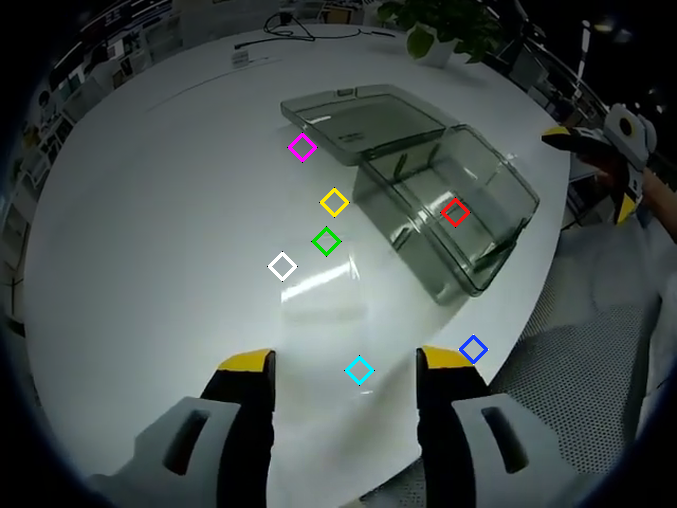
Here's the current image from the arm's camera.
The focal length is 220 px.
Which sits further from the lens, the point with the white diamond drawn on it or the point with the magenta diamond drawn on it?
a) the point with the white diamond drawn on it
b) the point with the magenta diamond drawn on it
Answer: b)
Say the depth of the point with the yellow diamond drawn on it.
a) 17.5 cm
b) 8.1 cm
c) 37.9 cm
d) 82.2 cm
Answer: a)
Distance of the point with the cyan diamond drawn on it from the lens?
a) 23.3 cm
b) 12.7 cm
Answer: b)
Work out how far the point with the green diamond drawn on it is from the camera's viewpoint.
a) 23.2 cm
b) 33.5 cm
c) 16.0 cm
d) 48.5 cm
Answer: c)
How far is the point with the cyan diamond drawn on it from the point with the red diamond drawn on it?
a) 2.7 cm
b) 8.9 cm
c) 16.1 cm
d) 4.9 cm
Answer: c)
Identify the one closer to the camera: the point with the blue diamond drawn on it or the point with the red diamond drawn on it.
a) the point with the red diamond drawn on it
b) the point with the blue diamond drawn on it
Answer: b)
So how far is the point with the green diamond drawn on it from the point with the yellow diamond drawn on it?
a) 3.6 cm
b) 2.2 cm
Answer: a)
